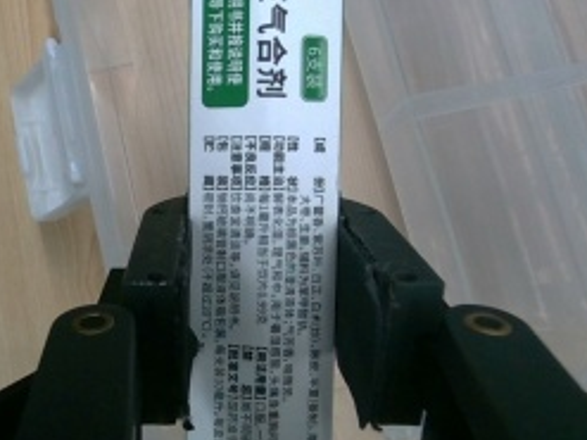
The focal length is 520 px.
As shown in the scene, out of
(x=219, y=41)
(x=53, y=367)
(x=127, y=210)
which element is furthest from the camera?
(x=127, y=210)

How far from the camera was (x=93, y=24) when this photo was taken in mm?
298

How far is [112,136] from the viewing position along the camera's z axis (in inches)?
11.49

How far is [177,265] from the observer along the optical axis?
0.077m

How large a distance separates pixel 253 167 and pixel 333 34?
2.8 cm

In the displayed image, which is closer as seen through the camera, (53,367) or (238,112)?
(53,367)

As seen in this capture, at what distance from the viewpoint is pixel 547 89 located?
13.55 inches

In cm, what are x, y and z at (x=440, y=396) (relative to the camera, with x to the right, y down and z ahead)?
(1.9, 2.3, 7.3)

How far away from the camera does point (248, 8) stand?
0.093 meters

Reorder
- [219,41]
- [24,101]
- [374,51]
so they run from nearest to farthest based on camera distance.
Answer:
1. [219,41]
2. [24,101]
3. [374,51]

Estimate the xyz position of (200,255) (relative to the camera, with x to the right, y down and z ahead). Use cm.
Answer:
(-1.7, 0.7, 9.4)

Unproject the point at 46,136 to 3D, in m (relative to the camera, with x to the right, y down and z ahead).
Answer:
(-0.118, -0.040, 0.232)

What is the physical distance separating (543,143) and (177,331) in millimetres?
319

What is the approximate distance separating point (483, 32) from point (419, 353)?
314 millimetres

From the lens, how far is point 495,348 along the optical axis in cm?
6.9

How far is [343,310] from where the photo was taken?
92mm

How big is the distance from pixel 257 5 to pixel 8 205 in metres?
0.243

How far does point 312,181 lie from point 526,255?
26.9 cm

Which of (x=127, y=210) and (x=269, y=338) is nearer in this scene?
(x=269, y=338)

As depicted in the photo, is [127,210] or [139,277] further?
[127,210]

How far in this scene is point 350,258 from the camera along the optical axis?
8.9 centimetres

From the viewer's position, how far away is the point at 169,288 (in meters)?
0.072
